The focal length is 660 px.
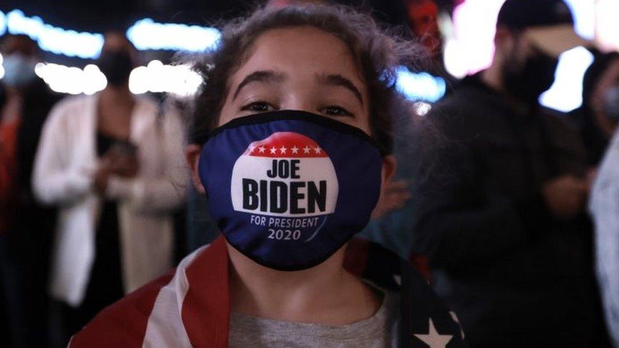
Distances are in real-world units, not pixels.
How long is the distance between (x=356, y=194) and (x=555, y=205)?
117 centimetres

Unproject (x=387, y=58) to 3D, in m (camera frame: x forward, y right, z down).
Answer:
(1.47, 0.17, -0.26)

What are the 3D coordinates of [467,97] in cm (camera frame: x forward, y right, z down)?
(222, 53, -26)

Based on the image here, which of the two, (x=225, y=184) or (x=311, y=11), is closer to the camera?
(x=225, y=184)

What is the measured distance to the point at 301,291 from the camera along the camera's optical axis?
122 cm

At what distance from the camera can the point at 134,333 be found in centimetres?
109

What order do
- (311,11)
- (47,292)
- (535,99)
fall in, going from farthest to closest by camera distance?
(47,292)
(535,99)
(311,11)

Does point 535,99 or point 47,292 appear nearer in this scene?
point 535,99

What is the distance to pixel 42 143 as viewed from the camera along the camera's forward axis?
2.71 metres

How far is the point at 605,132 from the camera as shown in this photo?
322cm

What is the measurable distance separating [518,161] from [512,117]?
16 cm

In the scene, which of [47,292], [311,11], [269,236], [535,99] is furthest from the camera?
[47,292]

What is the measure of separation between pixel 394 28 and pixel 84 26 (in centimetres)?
582

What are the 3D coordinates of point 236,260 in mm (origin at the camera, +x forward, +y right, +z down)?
(1246, -136, 162)

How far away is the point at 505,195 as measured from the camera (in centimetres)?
214

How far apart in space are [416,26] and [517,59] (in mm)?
504

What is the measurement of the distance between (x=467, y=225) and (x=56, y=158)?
63.7 inches

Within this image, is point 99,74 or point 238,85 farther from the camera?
point 99,74

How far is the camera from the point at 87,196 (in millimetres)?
2545

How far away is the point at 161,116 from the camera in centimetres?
202

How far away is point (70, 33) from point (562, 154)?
6.16 meters

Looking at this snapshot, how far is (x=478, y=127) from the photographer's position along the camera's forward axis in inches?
84.5

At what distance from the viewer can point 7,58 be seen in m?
3.25
